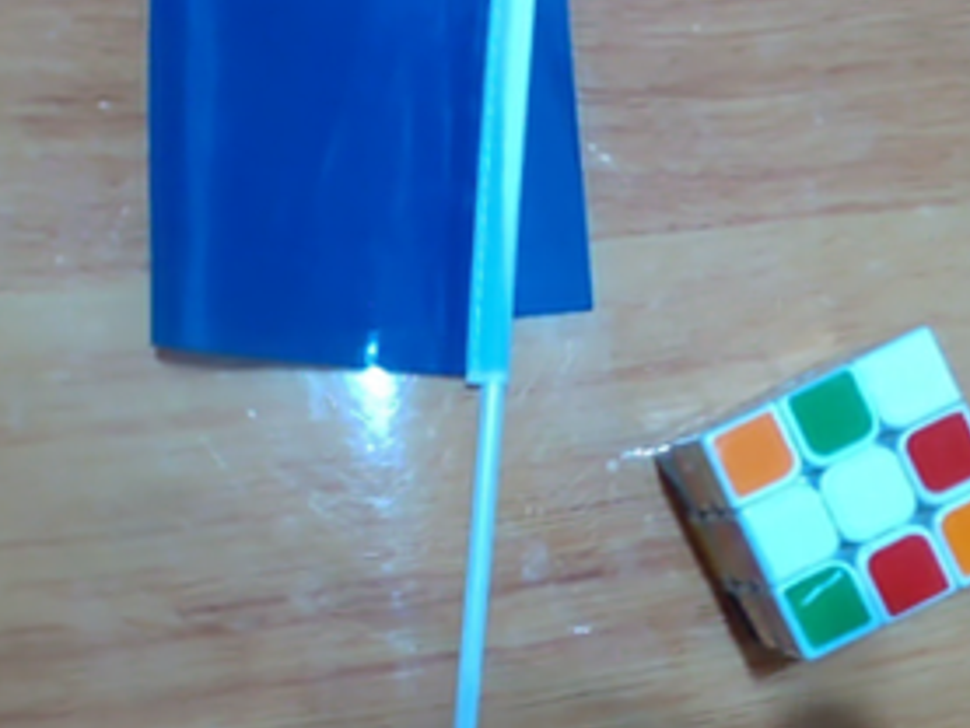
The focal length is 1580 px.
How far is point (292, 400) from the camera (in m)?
0.392
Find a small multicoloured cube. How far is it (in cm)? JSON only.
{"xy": [852, 519], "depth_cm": 34.3}
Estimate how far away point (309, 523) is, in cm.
39.4
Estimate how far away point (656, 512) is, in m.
0.398
